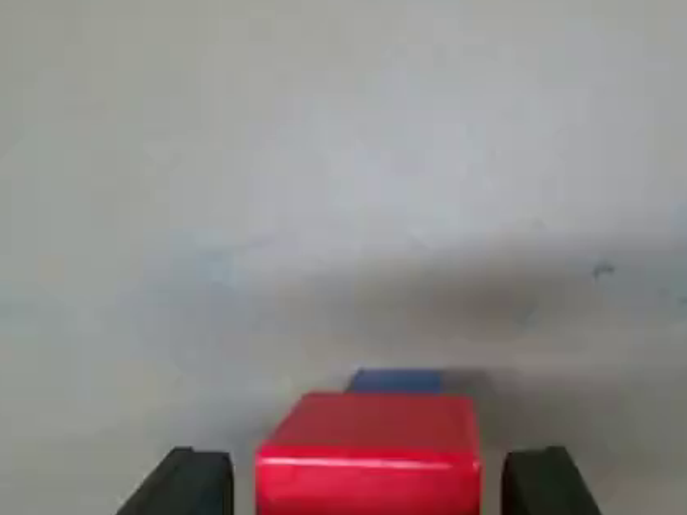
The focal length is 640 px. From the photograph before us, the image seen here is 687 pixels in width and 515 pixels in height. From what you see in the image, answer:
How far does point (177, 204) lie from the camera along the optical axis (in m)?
0.255

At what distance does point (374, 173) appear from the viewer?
0.241 metres

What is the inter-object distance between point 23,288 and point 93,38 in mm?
102

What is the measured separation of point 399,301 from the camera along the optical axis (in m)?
0.241

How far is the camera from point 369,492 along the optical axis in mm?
128

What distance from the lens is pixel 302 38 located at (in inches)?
9.61

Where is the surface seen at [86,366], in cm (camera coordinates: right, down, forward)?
(-10.1, 4.3, 26.3)

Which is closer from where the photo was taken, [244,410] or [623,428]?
[623,428]

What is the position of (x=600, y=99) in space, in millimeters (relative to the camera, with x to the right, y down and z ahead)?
(94, -58, 226)

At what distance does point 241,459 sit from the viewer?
0.832ft

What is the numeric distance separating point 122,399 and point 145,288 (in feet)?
0.148

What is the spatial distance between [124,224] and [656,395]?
0.214 meters

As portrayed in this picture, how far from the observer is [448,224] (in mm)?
237

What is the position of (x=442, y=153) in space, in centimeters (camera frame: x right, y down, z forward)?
(3.7, -3.9, 23.6)

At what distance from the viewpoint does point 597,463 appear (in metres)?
0.230

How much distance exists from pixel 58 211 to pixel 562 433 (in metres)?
0.214

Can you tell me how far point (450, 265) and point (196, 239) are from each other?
0.323 ft

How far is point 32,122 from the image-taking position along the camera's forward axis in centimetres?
26.4

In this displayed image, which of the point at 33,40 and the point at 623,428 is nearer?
the point at 623,428

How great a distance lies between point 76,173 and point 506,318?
0.176 m
